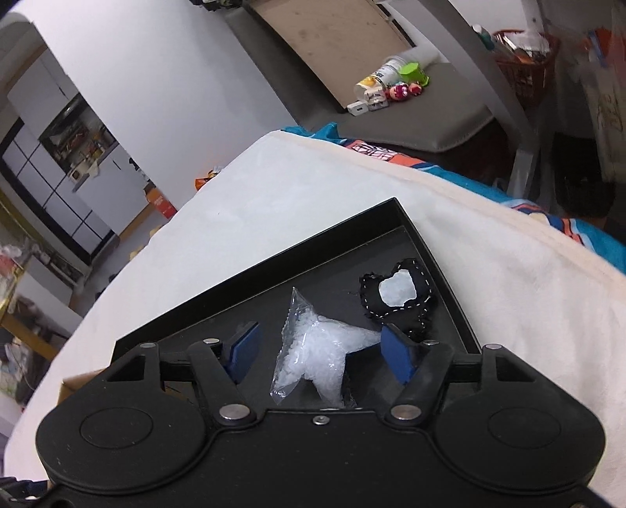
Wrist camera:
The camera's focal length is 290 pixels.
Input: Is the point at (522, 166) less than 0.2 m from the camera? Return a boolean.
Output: false
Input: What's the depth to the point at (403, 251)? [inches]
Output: about 9.6 in
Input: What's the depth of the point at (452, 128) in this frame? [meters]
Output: about 0.379 m
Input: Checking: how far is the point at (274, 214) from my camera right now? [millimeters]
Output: about 393 mm
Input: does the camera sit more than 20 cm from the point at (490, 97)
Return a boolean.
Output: true
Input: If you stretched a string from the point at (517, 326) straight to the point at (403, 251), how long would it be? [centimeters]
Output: about 11.7 cm
